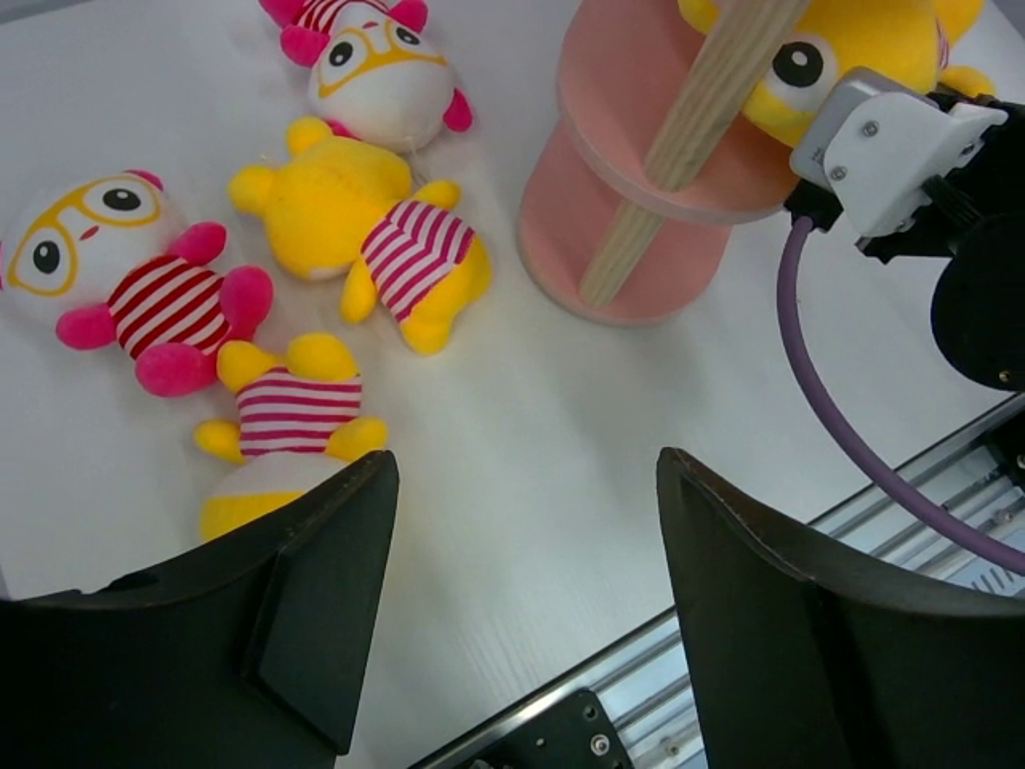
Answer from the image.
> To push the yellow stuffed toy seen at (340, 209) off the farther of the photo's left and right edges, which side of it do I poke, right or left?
Left
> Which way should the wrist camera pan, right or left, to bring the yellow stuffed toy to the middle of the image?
Left
